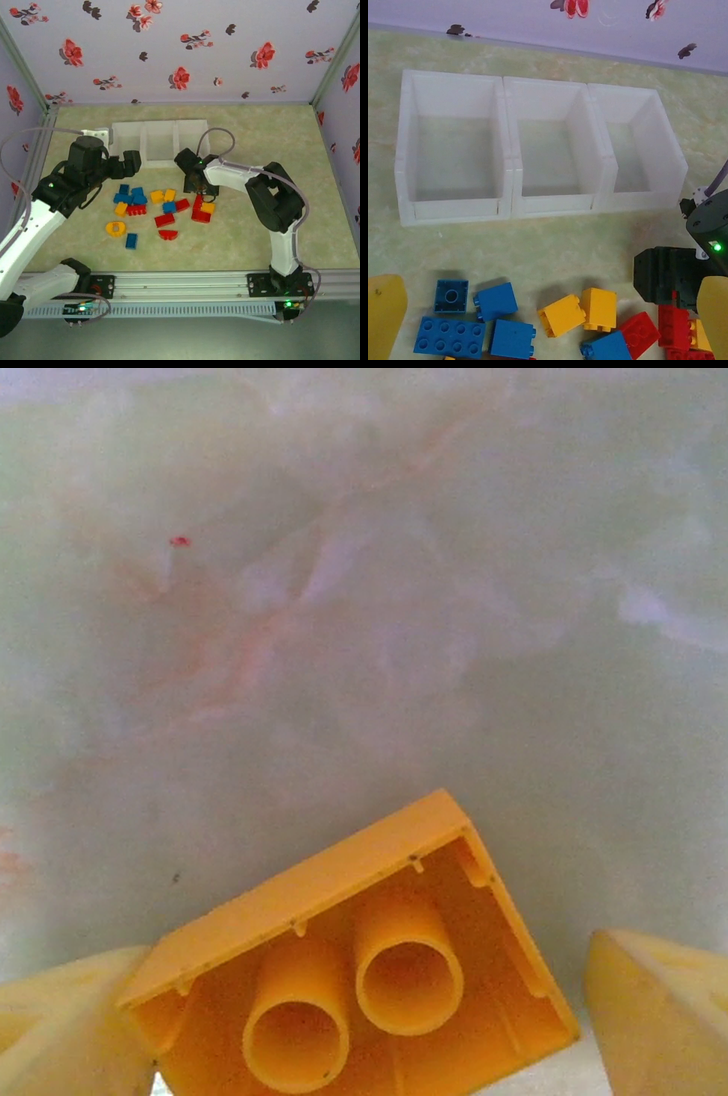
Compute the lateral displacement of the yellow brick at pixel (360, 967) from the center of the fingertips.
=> 0.2 centimeters to the left, more or less.
